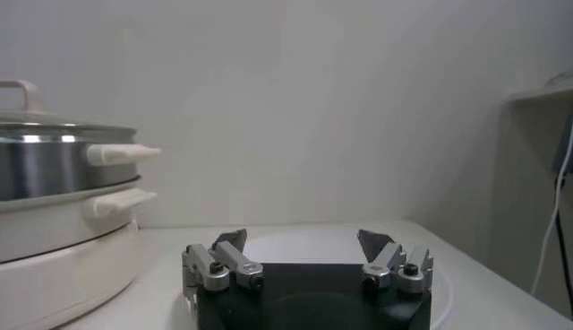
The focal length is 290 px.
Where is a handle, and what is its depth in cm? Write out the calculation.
Pixel: (108, 204)
Edges: (83, 211), (156, 194)
Span in pixels = sqrt((156 - 83)^2 + (211 - 194)^2) = 75 px
True span: about 9.0 cm
Depth = focal length * true span / span in pixels = 290 * 9.0 / 75 = 34.8 cm
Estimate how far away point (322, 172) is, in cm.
71.8
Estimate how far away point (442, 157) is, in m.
0.741
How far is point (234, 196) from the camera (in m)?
0.705
